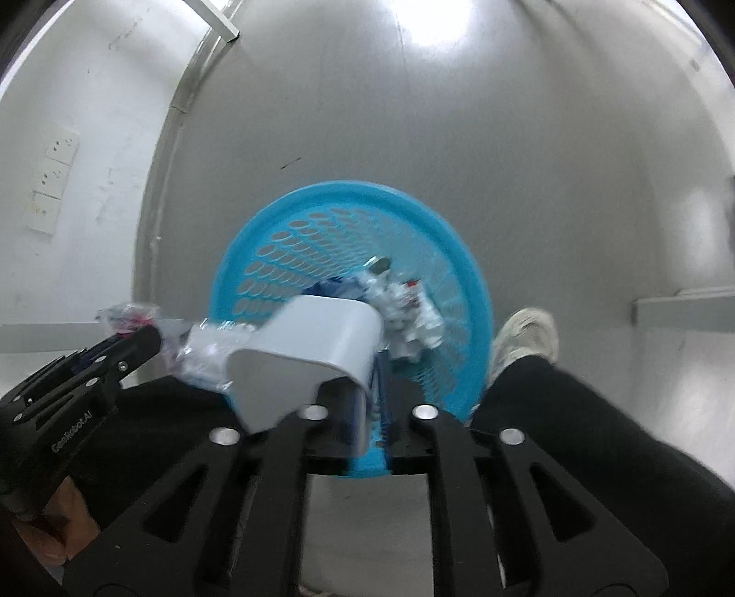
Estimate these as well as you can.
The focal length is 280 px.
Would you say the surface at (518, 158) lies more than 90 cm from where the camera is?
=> no
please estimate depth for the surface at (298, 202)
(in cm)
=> 25.4 cm
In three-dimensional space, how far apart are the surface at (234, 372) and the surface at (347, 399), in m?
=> 0.051 m
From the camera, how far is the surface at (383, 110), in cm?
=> 49.2 cm
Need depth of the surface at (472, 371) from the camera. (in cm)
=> 21.0 cm
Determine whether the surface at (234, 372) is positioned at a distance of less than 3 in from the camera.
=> no
